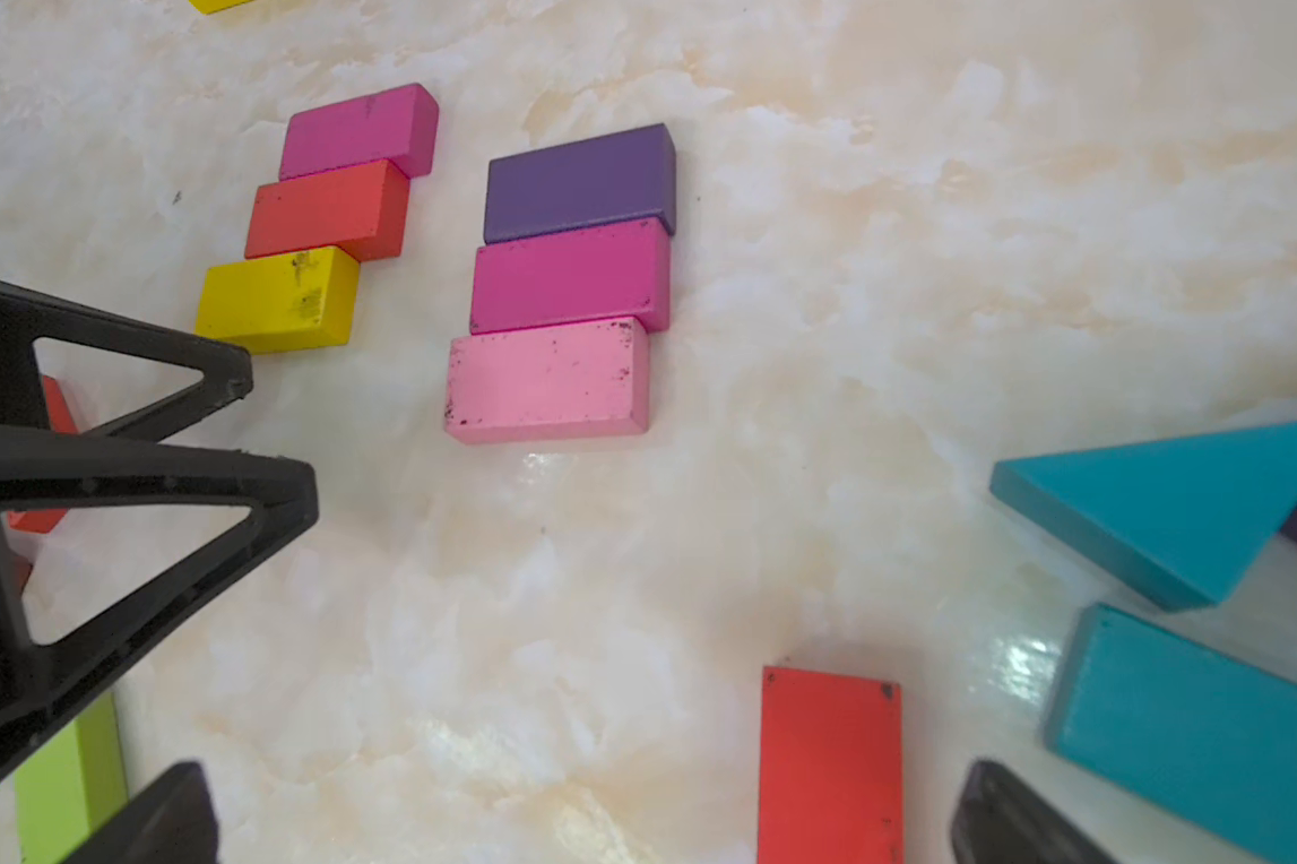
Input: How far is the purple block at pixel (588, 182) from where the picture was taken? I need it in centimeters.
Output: ~23.4 cm
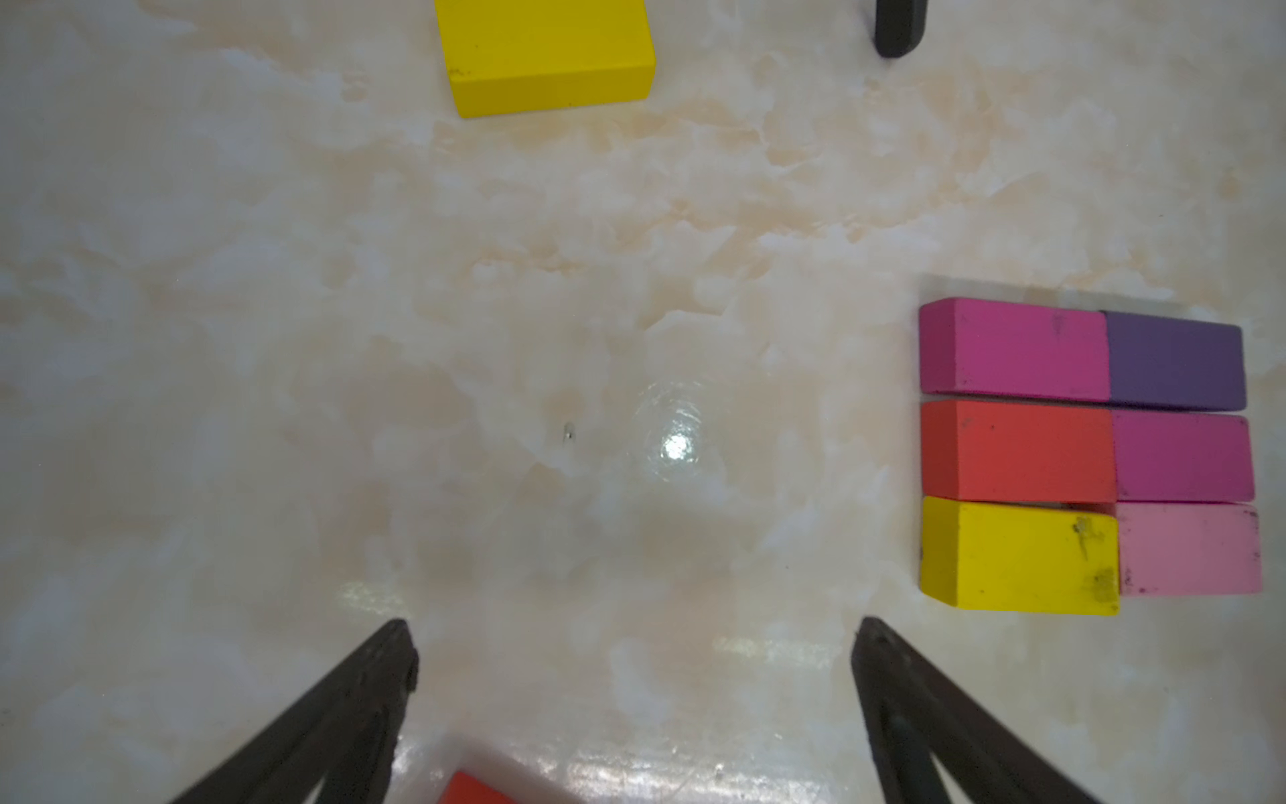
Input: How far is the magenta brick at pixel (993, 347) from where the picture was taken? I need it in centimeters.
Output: ~14.4 cm
